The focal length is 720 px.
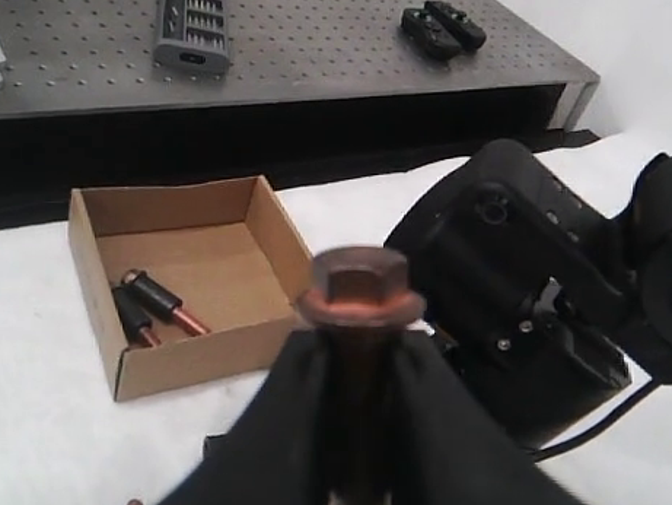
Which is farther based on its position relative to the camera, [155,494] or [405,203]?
[405,203]

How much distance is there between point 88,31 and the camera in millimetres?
677

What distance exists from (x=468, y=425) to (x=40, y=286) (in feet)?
1.555

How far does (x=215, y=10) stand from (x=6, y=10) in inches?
7.71

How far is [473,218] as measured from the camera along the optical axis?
0.273 meters

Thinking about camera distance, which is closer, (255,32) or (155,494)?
(155,494)

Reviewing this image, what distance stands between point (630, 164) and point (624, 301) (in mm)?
687

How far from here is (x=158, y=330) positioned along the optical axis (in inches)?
19.75

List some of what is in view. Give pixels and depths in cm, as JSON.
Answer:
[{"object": "held bolt", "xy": [359, 307], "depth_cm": 10.8}, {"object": "cardboard box", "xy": [204, 362], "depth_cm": 47.1}]

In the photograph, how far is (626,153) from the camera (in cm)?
91.4

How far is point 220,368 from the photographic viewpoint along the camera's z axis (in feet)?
1.587

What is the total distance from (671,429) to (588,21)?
1.986 feet

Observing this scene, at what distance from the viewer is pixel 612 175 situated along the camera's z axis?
2.827ft

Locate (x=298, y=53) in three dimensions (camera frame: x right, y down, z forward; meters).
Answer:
(-0.041, -0.216, 0.764)

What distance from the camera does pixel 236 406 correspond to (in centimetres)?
47.8

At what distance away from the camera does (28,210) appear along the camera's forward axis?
1.875 ft

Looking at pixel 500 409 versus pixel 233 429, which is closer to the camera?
pixel 233 429

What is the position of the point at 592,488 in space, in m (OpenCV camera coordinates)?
(0.174, 0.159, 0.507)
